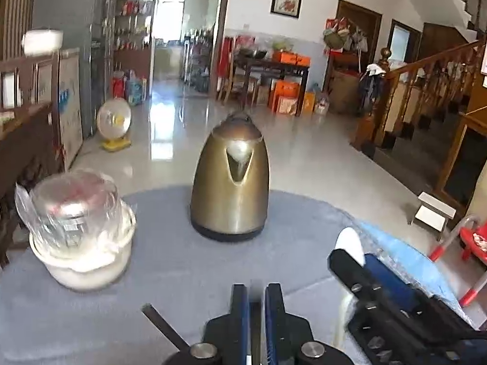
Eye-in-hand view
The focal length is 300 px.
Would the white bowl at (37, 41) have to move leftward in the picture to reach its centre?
No.
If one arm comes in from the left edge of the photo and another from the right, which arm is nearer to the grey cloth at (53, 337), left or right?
Left.
